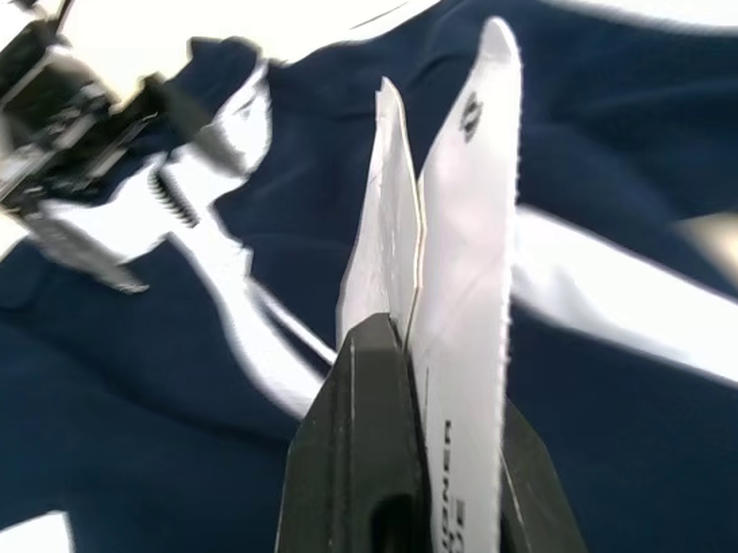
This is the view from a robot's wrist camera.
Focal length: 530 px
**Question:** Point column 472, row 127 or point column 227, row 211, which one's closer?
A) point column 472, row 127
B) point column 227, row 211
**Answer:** A)

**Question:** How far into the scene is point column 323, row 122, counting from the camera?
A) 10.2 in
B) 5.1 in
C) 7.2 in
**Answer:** A)

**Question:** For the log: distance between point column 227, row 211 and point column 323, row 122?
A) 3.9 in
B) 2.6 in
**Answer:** B)

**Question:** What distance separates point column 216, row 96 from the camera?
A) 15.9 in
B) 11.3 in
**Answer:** B)

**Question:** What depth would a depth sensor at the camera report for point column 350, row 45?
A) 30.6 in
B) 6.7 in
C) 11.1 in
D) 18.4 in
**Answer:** C)

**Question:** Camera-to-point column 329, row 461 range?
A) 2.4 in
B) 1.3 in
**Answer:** A)

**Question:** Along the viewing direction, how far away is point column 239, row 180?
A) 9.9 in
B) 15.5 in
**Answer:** A)

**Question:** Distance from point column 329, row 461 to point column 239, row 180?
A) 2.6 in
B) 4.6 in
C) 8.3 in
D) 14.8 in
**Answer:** C)

